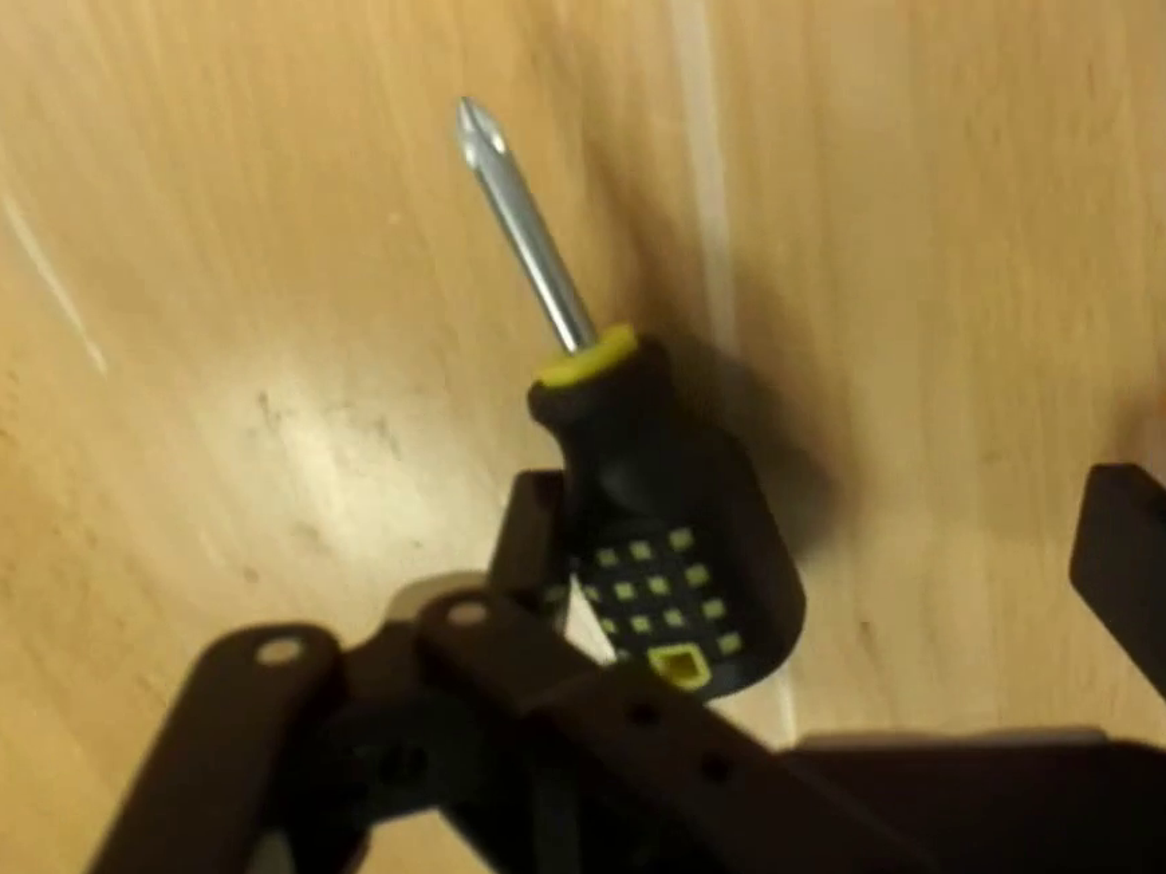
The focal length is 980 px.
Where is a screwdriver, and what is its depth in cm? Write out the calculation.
Pixel: (677, 554)
Edges: (478, 103), (737, 689)
Apparent span = √((737 − 478)² + (689 − 103)²) = 641 px
Actual span ≈ 10.8 cm
Distance = focal length × actual span / apparent span = 980 × 10.8 / 641 = 16.5 cm
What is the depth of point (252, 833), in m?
0.085
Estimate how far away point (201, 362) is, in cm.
19.1
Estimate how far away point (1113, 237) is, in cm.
15.5
